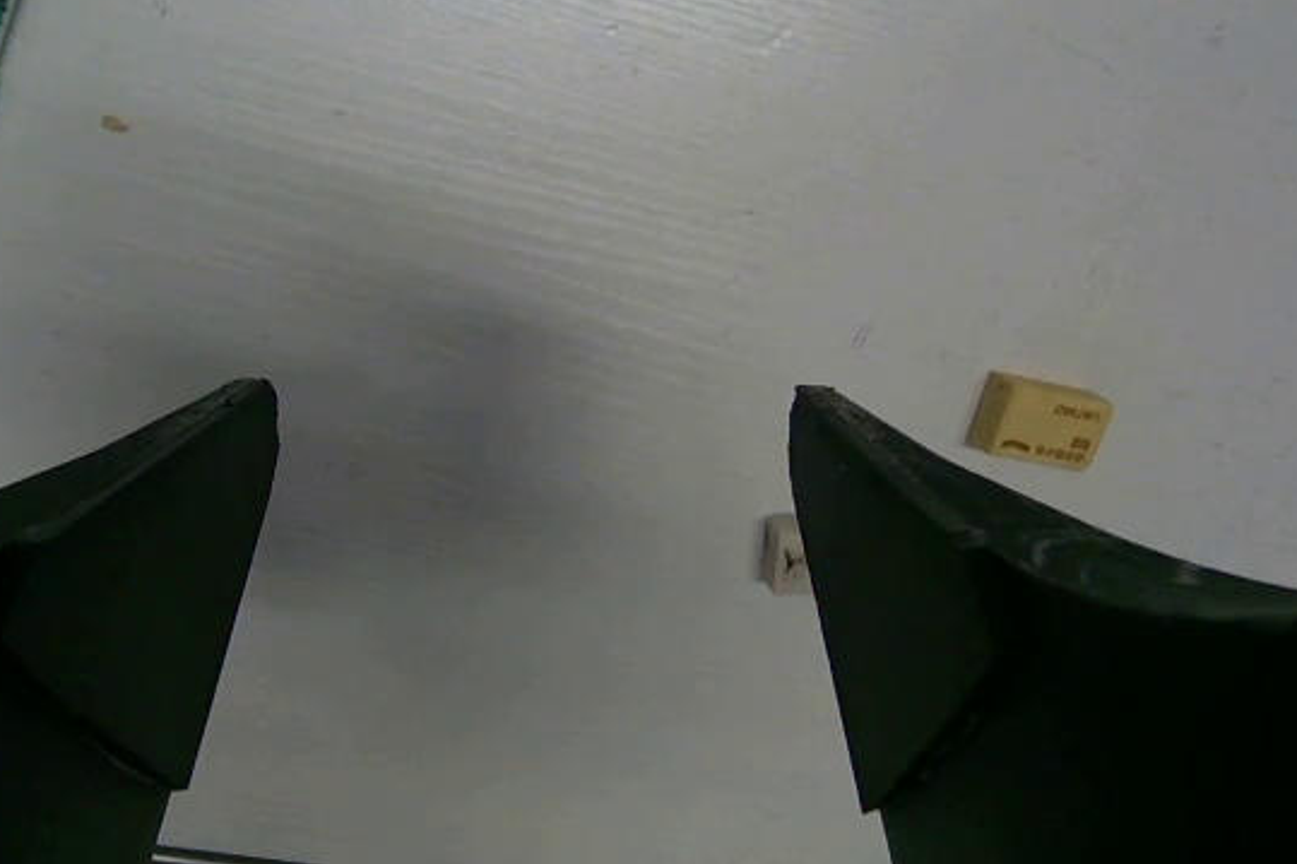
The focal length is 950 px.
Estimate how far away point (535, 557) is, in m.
0.267
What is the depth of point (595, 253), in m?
0.246
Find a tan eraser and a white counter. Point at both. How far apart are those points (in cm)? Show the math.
Tan eraser: pixel (1040, 417), depth ≈ 26.1 cm
White counter: pixel (653, 73), depth ≈ 23.5 cm
Gap across the image ≈ 14.2 cm
Depth gap = 26.1 - 23.5 = 2.6 cm
Distance = √(gap across the image² + depth gap²) = √(14.2² + 2.6²) = 14.4 cm
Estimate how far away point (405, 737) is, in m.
0.278
